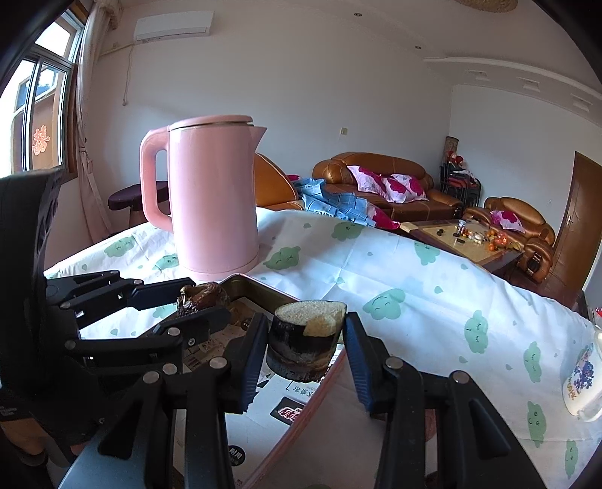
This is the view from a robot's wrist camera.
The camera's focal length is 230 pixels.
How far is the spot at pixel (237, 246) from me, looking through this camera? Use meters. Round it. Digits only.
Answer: 0.32
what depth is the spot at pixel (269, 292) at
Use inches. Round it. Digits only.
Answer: 10
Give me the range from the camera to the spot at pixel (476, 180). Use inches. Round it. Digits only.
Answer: 117
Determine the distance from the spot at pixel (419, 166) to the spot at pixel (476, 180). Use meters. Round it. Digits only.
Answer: 1.17
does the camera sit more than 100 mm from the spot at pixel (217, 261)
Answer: Yes
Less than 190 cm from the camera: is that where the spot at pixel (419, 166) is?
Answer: No
